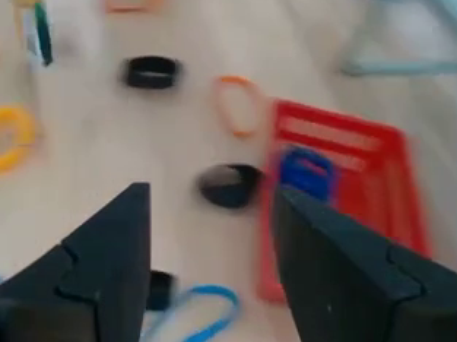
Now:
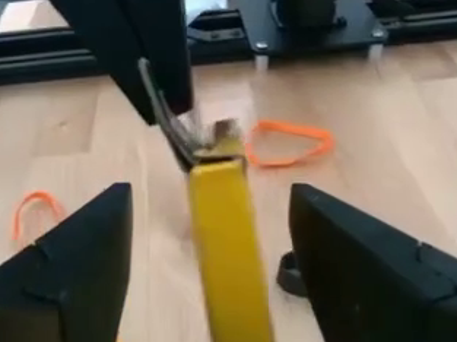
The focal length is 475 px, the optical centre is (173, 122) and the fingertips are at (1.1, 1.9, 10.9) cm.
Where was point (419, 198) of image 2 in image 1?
[215, 38]
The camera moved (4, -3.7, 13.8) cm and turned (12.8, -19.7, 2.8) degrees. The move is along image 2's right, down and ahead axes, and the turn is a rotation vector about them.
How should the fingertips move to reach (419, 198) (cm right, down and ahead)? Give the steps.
Same point in image 1: (215, 38)
Lens distortion: small
With the camera's turn undone = (215, 38) rotated by (-12.8, 19.7, -2.8) degrees = (389, 137)
Shift in y = 137 - 198 = -61 px
Pixels from centre = 137 - 122 = 15 px
Depth = (focal length * move down - pixels from centre * move ahead) / shift = (475 * (-3.7) - 15 * 13.8) / (-61) = (-1757.5 - 207) / (-61) = -1964.5 / (-61) = 32.2 cm
Right of the camera ≈ 16.8 cm
Down from the camera ≈ 5.1 cm
Offset = (right, down, depth) - fingertips = (16.8, 5.1, 32.2) - (1.1, 1.9, 10.9) = (15.7, 3.2, 21.3) cm
Between the fingers? no
